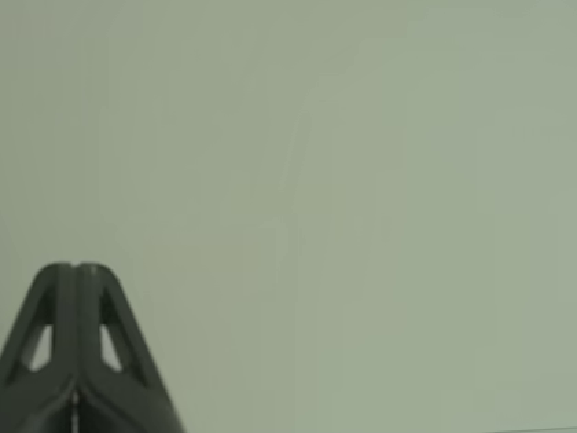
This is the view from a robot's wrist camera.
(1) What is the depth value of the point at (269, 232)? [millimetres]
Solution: 705 millimetres
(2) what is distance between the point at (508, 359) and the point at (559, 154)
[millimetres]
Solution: 258 millimetres
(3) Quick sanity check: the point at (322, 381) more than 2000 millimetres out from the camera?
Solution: No
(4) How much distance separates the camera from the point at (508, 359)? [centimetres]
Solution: 82.8 centimetres
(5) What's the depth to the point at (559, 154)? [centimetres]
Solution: 67.5 centimetres
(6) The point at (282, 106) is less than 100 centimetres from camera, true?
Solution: Yes
